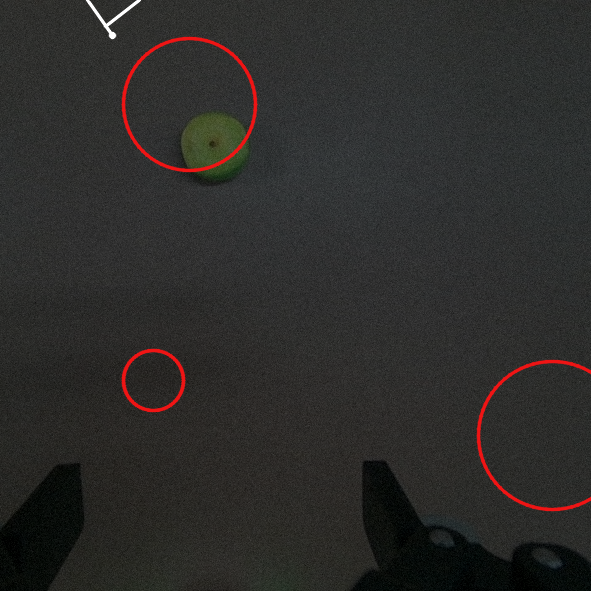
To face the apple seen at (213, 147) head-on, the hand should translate 0.032 meters left and 0.186 meters up.
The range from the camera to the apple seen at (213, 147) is 0.544 meters.
